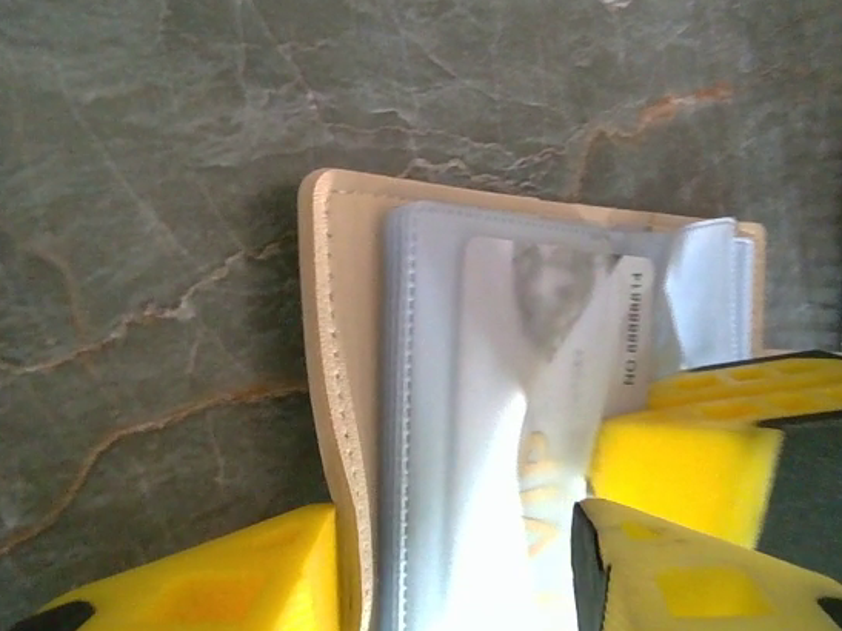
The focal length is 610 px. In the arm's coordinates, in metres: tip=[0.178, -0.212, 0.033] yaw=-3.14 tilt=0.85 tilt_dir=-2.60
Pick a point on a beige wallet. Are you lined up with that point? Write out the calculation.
Beige wallet: pixel (344, 206)
Going straight down, the gripper lands at: (425, 514)
Offset right in the picture ≈ -0.011 m
Offset up in the picture ≈ 0.050 m
Picture right, in the arm's axes = (cos(yaw), sin(yaw)) = (cos(-3.14), sin(-3.14)) = (-1.000, -0.002)
Picture up, in the arm's axes = (-sin(yaw), cos(yaw)) = (0.002, -1.000)
Move = offset right × picture right + offset up × picture up = -0.011 × (-1.000, -0.002) + 0.050 × (0.002, -1.000) = (0.011, -0.050) m
New position = tip + move = (0.178, -0.212) + (0.011, -0.050) = (0.189, -0.262) m
Distance to move = √(0.011² + (-0.050)²) = 0.051 m
Lined up (within 0.02 m)? 0.051 ≥ 0.02, so no
